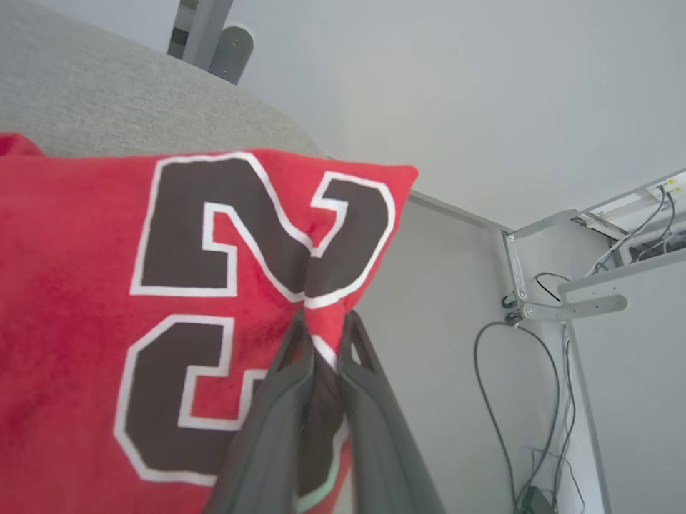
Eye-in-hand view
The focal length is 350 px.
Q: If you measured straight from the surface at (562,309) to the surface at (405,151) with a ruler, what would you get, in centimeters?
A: approx. 59.8 centimeters
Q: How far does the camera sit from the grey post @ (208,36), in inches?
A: approx. 17.3 inches
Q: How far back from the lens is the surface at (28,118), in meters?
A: approx. 0.182 meters
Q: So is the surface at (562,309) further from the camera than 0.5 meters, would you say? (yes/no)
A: yes
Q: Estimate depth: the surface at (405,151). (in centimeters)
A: approx. 75.3 centimeters
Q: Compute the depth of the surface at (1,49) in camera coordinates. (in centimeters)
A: approx. 18.6 centimeters
